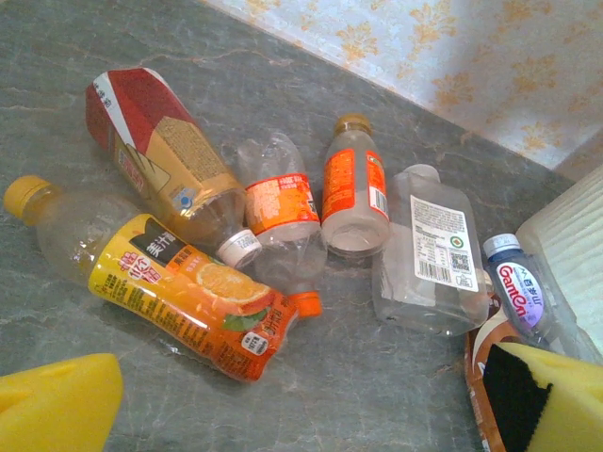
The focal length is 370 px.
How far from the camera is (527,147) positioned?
0.53 m

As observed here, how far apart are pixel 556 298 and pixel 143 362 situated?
0.35 metres

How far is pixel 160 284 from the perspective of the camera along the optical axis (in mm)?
225

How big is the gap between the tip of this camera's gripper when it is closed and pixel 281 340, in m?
0.14

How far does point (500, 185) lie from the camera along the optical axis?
48.1cm

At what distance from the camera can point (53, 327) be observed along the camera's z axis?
24.4 cm

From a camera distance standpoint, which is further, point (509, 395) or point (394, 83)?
point (394, 83)

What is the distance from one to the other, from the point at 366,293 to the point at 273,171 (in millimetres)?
137

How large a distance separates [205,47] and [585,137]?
509 millimetres

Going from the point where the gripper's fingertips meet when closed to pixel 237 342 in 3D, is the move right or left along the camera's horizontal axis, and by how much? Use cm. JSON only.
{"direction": "left", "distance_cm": 3.6}

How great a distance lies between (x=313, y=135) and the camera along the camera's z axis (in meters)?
0.42

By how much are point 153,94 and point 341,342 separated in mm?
248

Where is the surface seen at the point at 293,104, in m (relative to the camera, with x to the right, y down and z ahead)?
(-0.004, -0.143, 0.433)

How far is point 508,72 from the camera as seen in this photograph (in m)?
0.46

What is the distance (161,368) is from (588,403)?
0.25m

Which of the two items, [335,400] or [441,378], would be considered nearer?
[335,400]

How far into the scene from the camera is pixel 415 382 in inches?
11.93

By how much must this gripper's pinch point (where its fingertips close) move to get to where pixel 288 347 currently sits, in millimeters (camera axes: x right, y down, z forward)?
(-7, 58, 193)

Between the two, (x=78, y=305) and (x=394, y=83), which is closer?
(x=78, y=305)

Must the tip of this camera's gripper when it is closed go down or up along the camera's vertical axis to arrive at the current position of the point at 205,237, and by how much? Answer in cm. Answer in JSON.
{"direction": "up", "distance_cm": 2.7}

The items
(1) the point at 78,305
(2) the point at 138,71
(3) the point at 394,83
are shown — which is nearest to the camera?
(1) the point at 78,305

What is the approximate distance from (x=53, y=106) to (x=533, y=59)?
524 mm

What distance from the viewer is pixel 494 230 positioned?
0.43 metres

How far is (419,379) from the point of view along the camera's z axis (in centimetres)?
30.7

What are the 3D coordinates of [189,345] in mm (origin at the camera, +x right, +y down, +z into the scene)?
(-67, 75, 233)

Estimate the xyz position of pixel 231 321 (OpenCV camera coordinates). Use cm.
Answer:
(-4.0, 5.7, 22.3)

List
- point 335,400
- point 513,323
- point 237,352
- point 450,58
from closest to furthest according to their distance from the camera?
point 237,352, point 335,400, point 513,323, point 450,58
